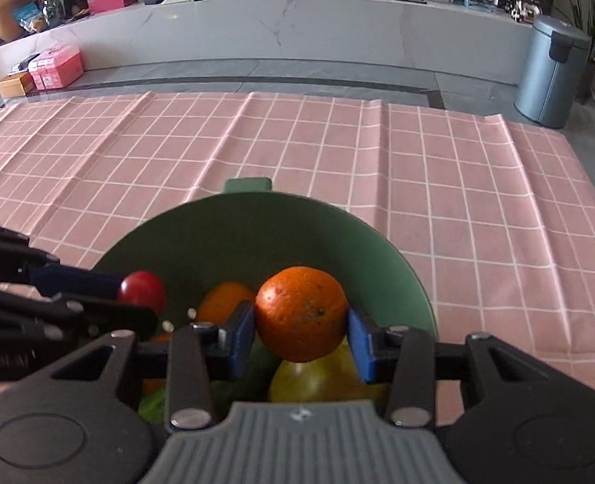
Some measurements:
1. How far away from the viewer does pixel (87, 66) sit (metres)? Leave out the unit.
1.71
2. Depth reading at pixel (352, 135) (metres)? Leave out the unit.
0.41
3. how far is pixel (300, 120) from pixel (285, 99) in real life
Use metres. Leave out the unit.
0.06
4. Need the farther of pixel (183, 58) and pixel (285, 99) from the camera.
pixel (183, 58)
5. i need the depth for pixel (300, 120)
Use metres. Leave out the unit.
0.44
6. How distant is pixel (183, 58) from pixel (378, 93) (metres)? Leave out the unit.
0.98
7. How far into the scene is pixel (378, 93), counting from the camera (metres)? Leave out the unit.
1.31
